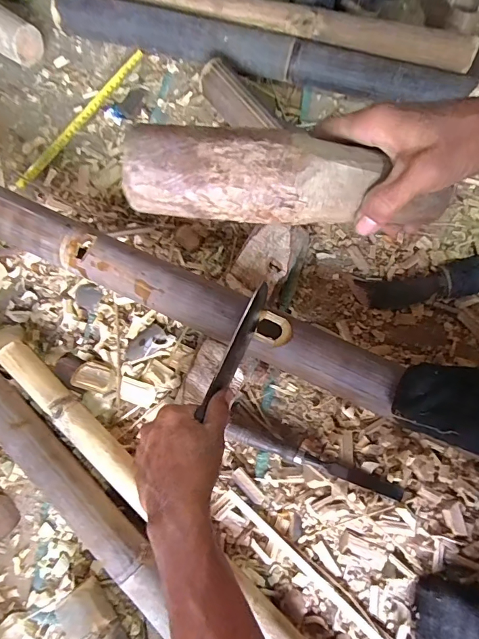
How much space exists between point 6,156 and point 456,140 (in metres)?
0.654

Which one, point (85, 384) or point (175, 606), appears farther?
point (85, 384)

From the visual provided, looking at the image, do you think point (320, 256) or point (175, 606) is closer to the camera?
point (175, 606)

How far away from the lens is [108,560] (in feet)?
1.501

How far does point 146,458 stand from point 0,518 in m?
0.309

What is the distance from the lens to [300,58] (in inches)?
24.74

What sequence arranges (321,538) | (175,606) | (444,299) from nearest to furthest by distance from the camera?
1. (175,606)
2. (321,538)
3. (444,299)

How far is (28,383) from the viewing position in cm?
53.3

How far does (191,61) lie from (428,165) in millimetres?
532

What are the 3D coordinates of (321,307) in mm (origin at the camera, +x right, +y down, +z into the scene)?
(118, -15, 587)

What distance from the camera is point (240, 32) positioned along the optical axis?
2.113 feet

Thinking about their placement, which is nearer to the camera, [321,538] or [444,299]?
[321,538]

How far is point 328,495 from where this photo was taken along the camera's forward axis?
20.13 inches

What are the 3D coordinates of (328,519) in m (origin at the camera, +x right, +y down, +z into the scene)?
(0.115, 0.262, 0.506)

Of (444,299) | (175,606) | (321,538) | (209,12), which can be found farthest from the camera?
(209,12)

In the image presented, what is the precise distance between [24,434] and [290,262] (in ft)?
1.323

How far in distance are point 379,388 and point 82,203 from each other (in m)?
0.507

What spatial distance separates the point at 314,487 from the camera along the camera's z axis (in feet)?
1.689

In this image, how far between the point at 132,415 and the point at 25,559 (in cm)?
23.1

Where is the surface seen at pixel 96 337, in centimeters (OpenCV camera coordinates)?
(-20.4, 2.9, 58.5)

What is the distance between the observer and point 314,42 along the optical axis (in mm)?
632

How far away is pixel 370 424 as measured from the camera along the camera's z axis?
1.742 ft

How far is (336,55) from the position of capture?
2.052 ft
